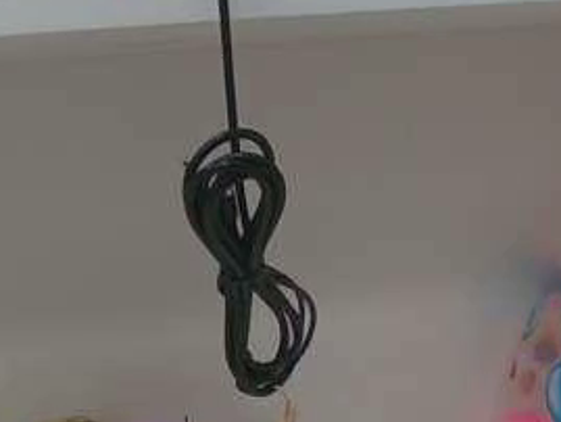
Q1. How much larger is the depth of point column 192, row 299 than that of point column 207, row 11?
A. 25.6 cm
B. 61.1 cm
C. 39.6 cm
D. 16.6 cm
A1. A.

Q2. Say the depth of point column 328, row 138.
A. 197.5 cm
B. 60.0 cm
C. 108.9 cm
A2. B.

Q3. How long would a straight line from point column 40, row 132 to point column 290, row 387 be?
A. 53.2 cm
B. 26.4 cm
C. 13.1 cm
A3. B.

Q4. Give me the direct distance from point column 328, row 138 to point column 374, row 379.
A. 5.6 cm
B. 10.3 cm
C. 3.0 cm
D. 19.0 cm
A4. D.

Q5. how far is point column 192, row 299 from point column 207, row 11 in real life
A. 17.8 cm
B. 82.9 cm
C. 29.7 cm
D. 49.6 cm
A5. C.

